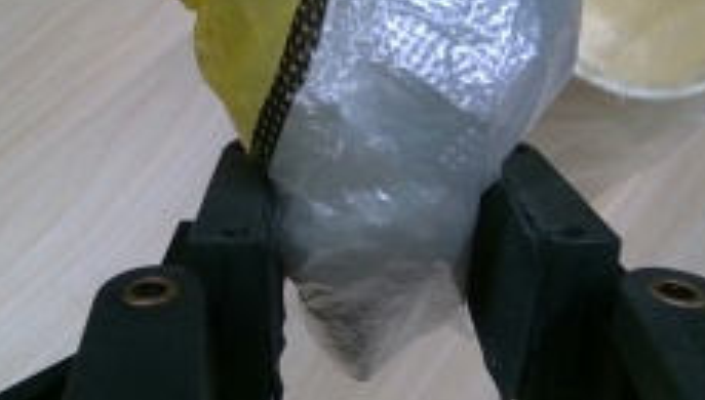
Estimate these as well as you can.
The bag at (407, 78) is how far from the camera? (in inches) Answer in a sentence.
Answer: That's 3.3 inches.
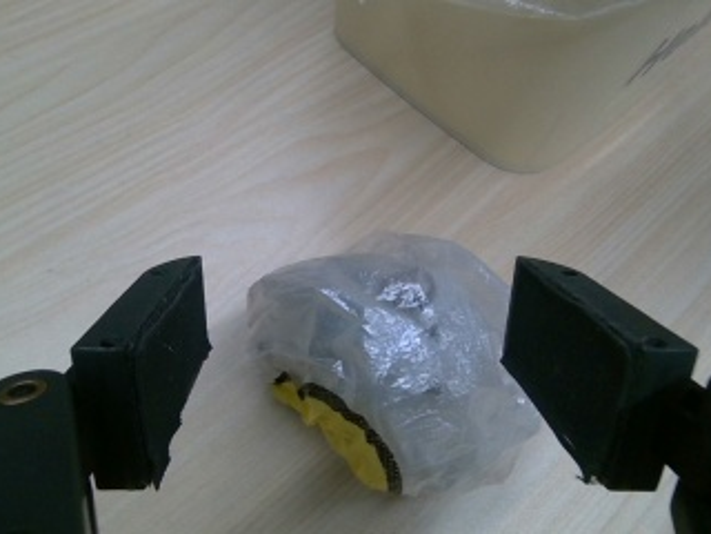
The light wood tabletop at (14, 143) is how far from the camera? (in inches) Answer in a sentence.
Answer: That's 7.8 inches.
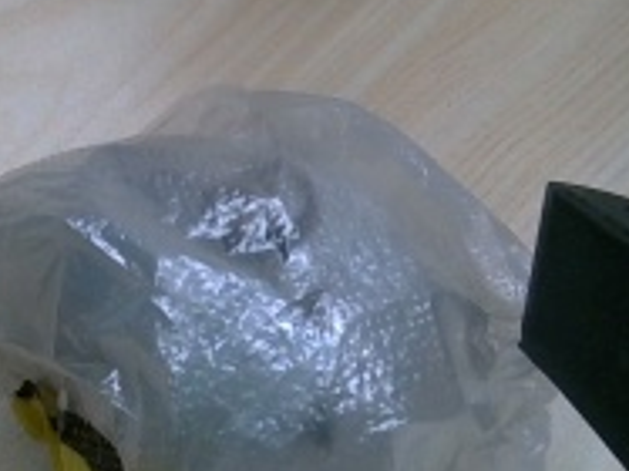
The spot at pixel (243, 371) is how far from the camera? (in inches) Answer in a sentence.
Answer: That's 3.3 inches.
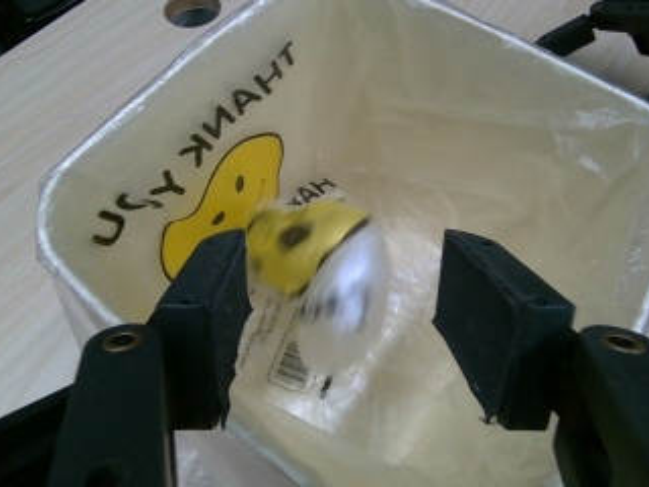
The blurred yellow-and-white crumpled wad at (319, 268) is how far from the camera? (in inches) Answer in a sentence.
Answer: That's 7.4 inches.
